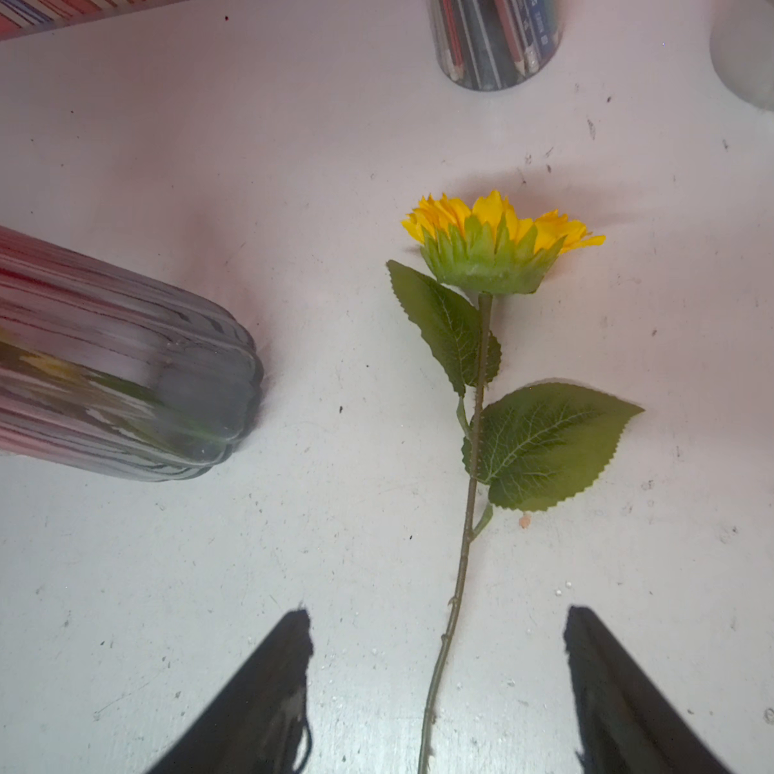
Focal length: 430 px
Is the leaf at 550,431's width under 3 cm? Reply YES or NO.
NO

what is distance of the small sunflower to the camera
19.9 cm

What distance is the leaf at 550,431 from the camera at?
22.2 cm

